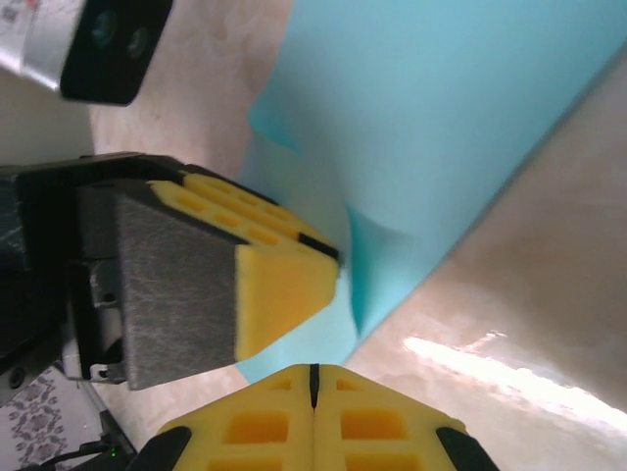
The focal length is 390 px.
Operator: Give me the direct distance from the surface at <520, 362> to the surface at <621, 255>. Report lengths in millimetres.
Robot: 37
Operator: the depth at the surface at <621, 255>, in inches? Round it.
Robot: 3
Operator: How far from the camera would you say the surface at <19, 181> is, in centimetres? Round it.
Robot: 9
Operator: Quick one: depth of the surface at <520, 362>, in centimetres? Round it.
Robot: 10
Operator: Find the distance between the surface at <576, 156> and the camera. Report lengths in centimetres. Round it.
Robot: 8
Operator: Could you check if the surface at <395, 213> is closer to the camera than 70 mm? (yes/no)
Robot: No
